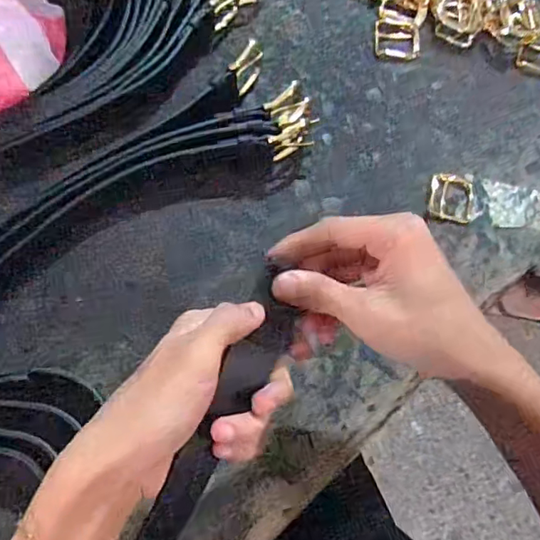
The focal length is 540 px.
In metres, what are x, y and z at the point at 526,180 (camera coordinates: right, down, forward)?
(0.224, -0.078, 0.472)

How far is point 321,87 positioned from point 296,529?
1.285 ft

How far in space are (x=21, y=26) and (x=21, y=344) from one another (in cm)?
24.6

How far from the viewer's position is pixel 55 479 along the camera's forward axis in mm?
246

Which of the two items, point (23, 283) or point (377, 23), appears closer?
point (23, 283)

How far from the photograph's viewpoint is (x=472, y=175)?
47.4 centimetres

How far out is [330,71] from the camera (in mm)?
509

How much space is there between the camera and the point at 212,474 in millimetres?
377

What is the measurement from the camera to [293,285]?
0.960ft

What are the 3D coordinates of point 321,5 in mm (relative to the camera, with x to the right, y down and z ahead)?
(51, -263, 536)

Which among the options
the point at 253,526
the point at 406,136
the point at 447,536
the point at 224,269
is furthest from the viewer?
the point at 447,536

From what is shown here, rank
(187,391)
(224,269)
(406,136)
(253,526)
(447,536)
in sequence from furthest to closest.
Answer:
(447,536) → (406,136) → (224,269) → (253,526) → (187,391)

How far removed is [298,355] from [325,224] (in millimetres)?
144

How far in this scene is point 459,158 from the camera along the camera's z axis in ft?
1.576

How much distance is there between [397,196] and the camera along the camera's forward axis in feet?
1.525

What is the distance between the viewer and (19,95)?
44.5 cm

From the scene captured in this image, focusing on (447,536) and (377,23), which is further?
(447,536)

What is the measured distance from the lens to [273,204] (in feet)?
1.488

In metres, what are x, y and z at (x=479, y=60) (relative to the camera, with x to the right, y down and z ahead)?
(0.201, -0.202, 0.519)

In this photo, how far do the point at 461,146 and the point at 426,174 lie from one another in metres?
0.048

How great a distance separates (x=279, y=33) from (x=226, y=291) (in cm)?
26.5

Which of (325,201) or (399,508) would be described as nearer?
(325,201)

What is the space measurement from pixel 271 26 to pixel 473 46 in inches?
7.68
